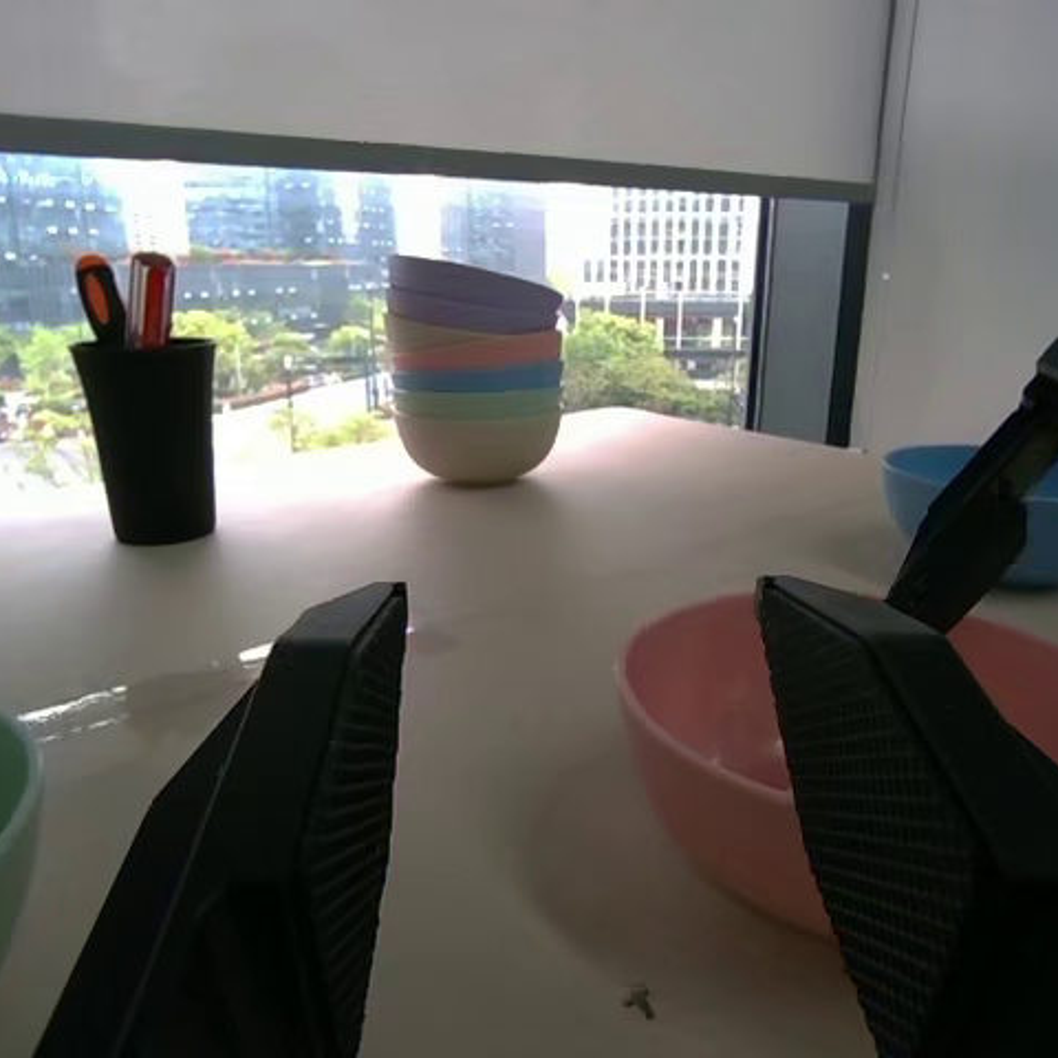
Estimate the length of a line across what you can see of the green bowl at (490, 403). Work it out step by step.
Real span ≈ 11.9 cm
Endpoints: (395, 405), (558, 402)
Apparent span = √((558 - 395)² + (405 - 402)²) = 163 px
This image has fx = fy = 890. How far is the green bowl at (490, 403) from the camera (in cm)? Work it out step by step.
Depth = focal length · real span / apparent span = 890 · 11.9 / 163 = 65.0 cm
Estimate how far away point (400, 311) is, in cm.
60.7
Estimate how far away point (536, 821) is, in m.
0.27
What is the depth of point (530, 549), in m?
0.54
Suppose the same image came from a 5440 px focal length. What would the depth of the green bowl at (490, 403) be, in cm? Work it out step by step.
Depth = focal length · real span / apparent span = 5440 · 11.9 / 163 = 397.2 cm
